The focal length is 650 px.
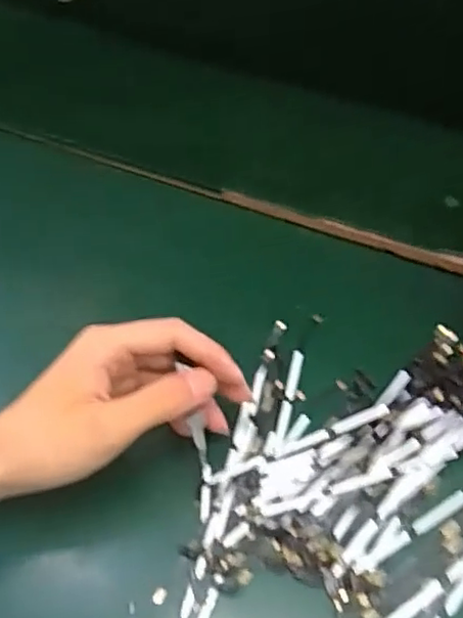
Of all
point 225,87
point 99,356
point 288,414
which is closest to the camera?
point 99,356

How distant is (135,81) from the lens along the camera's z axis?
23.94 inches

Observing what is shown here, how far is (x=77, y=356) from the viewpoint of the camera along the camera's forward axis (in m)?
0.305

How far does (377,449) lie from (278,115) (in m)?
0.344

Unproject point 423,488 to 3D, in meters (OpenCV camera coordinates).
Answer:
(0.096, 0.090, 0.318)

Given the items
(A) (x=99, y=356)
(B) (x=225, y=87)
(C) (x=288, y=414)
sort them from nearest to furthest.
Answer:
1. (A) (x=99, y=356)
2. (C) (x=288, y=414)
3. (B) (x=225, y=87)

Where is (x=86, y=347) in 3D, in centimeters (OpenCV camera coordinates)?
(-6.9, 1.9, 30.7)

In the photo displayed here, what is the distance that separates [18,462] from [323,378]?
0.170 metres

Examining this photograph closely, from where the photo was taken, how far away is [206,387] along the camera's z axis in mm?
315

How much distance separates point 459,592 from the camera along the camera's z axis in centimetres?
28.6

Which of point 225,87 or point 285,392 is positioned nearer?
point 285,392

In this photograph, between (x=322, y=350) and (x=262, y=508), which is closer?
(x=262, y=508)

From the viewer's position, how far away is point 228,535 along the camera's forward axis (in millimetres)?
310

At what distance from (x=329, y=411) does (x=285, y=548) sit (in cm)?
7.9

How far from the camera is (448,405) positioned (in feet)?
1.129

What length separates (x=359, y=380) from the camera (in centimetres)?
36.7

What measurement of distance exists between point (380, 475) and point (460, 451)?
0.144ft

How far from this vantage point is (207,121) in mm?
584

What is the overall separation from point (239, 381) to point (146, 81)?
38.6 centimetres

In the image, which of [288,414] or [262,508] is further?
[288,414]

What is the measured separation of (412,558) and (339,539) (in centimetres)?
3.4

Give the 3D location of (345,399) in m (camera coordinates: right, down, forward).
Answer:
(0.064, 0.051, 0.355)

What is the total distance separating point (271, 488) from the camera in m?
0.325
